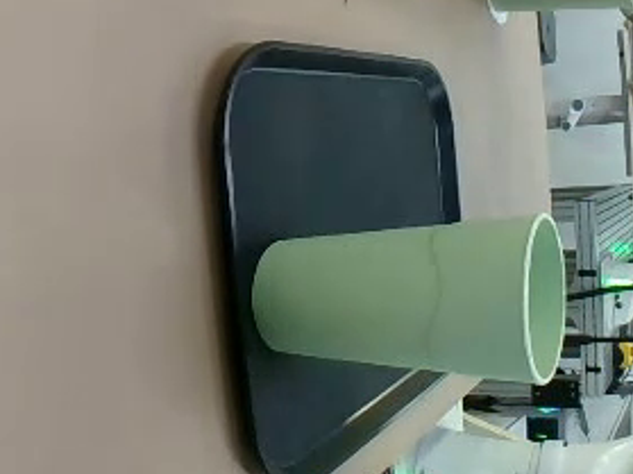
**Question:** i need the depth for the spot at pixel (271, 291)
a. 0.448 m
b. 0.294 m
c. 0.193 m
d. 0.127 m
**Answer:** a

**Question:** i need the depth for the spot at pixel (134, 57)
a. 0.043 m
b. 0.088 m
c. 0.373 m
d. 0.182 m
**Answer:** c

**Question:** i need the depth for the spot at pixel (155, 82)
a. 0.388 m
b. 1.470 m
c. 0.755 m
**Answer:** a

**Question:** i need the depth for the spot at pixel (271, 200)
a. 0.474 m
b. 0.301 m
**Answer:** a

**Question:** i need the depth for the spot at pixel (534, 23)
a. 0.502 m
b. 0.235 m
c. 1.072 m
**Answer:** c

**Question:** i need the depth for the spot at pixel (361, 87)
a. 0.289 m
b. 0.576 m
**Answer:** b

